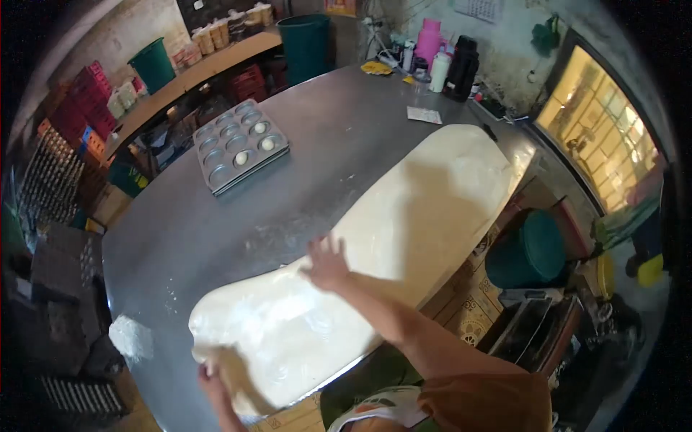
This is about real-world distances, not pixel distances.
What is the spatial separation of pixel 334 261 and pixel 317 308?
0.142m

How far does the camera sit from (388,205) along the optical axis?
0.694m

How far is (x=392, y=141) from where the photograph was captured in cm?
114.0

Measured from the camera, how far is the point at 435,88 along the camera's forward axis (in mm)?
931

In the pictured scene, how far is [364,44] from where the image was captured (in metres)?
1.240

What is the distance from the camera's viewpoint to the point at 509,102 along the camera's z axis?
0.933 m

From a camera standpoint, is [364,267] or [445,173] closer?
[364,267]

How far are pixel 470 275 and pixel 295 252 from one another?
131.1 centimetres

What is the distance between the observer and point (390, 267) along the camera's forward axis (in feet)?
1.984

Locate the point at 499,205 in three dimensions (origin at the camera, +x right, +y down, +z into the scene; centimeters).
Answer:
(62.6, -5.4, 70.1)

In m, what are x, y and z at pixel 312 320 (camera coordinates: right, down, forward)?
(-0.073, 0.276, 0.560)

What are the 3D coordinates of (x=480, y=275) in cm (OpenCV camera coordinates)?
(103.6, 41.4, 134.6)

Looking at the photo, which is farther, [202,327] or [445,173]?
[445,173]

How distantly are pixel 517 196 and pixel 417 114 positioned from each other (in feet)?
3.612

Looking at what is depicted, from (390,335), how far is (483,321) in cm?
137.9

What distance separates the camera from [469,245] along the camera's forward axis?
65.7cm

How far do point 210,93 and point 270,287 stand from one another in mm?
2640

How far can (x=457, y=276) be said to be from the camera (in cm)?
135.9

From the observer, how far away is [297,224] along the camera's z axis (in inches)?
27.79

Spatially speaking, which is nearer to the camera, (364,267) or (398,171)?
(364,267)

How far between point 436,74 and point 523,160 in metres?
0.650
